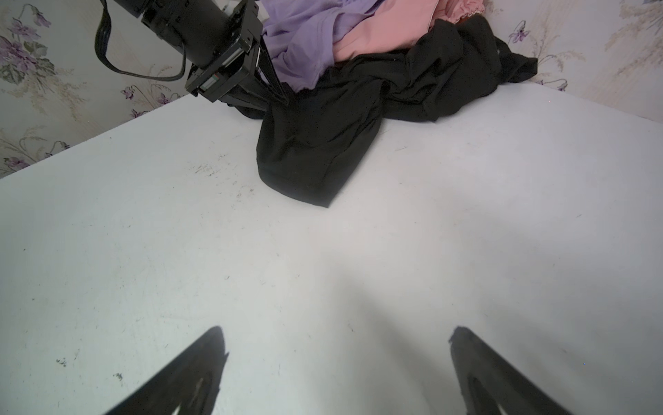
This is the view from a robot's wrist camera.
the move, not forward, that aims the claw at the cloth near <323, 144>?
[A] left by 11 mm / down by 22 mm
[B] left by 11 mm / up by 22 mm

B

Along the approach direction, how far is the cloth near <323, 144> past the fingertips?
[A] 223 mm
[B] 472 mm

A

